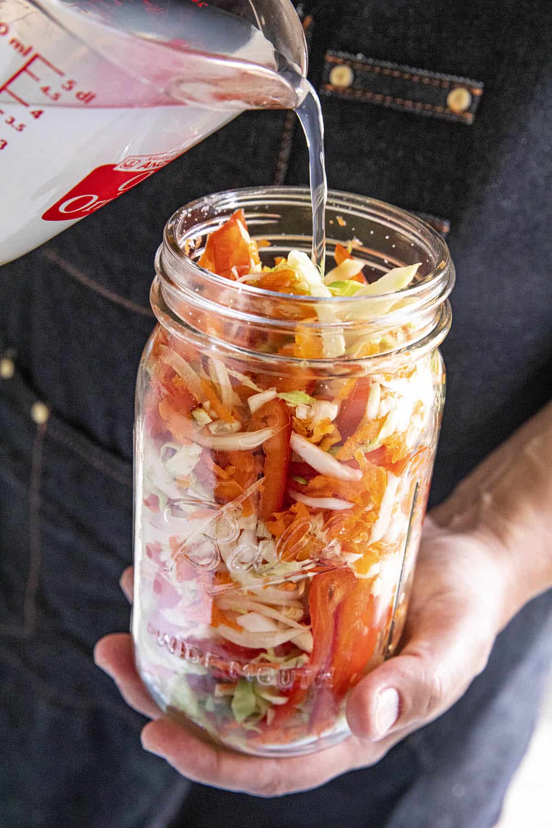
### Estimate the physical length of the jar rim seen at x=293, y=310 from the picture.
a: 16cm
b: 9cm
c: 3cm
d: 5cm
b

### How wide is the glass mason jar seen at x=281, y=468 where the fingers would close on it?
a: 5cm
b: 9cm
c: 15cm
b

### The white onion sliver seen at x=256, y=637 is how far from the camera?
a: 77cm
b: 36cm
b

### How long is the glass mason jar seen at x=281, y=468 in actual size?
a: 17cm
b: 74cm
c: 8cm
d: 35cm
a

